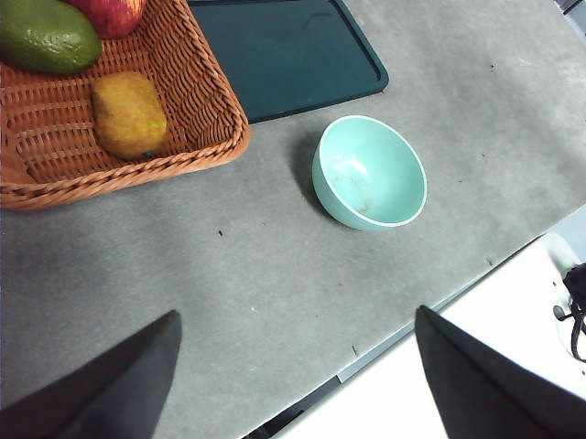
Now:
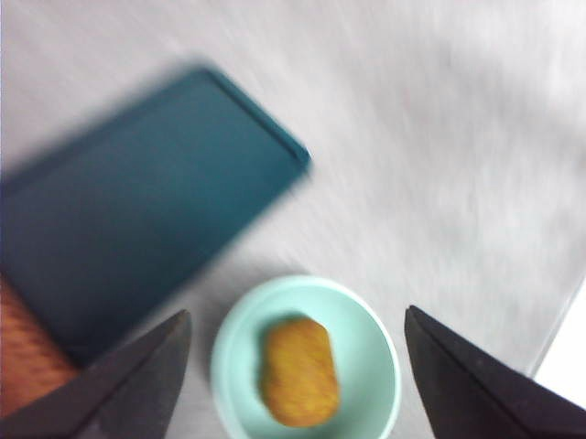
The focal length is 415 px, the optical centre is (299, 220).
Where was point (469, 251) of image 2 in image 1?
[475, 181]
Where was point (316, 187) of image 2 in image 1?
[386, 100]
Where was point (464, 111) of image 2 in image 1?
[493, 102]
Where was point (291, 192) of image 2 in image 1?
[371, 95]
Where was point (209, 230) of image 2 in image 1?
[315, 91]
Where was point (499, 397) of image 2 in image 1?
on the gripper
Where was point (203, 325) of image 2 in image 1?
[299, 142]
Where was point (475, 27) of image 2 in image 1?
[514, 57]
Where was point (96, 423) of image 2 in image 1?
on the gripper
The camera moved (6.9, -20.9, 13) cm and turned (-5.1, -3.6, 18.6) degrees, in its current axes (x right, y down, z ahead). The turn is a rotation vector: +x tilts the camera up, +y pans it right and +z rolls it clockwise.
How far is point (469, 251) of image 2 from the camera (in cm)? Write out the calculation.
In image 1: (475, 181)
Lens distortion: small
With the camera's turn undone = (475, 181) rotated by (5.1, 3.6, -18.6) degrees = (481, 81)
Shift in y = 81 − 251 = -170 px
Pixels from centre = 81 − 220 = -139 px
Depth = (focal length × move down − pixels from centre × move ahead) ÷ shift = (415 × (-20.9) − (-139) × 13) ÷ (-170) = (-8673.5 − (-1807)) ÷ (-170) = -6866.5 ÷ (-170) = 40.4 cm
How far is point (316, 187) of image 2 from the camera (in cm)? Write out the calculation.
In image 1: (386, 100)
Lens distortion: small
With the camera's turn undone = (386, 100) rotated by (5.1, 3.6, -18.6) degrees = (365, 31)
Shift in y = 31 − 187 = -156 px
Pixels from centre = 31 − 220 = -189 px
Depth = (focal length × move down − pixels from centre × move ahead) ÷ shift = (415 × (-20.9) − (-189) × 13) ÷ (-156) = (-8673.5 − (-2457)) ÷ (-156) = -6216.5 ÷ (-156) = 39.8 cm
